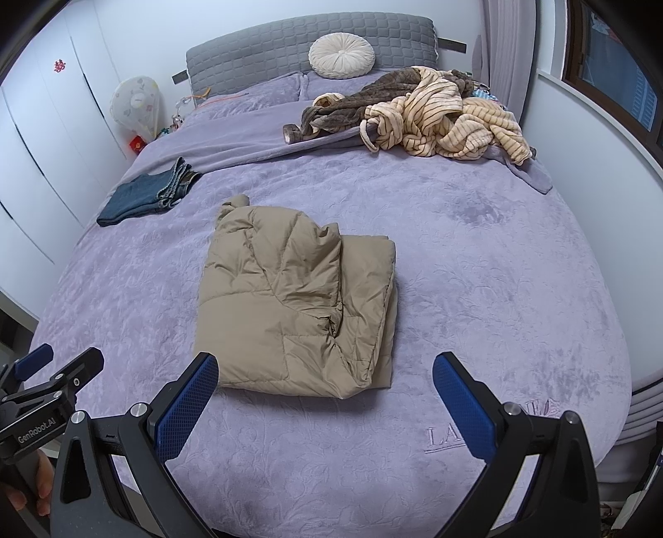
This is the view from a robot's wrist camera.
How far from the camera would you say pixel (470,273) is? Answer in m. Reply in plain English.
From the viewpoint of this photo, pixel (470,273) is 0.422 m away.
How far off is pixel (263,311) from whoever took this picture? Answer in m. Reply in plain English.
The camera depth at pixel (263,311) is 0.321 m.
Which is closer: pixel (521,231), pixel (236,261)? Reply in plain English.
Of pixel (521,231) and pixel (236,261), the lower depth value goes to pixel (236,261).
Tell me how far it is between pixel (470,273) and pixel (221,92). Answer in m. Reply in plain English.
The real-world distance between pixel (470,273) and pixel (221,92) is approximately 1.795 m.
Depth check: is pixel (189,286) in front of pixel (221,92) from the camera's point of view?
Yep.
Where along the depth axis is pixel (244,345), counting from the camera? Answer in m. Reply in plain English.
Relative to the camera, pixel (244,345) sits at a depth of 0.295 m.
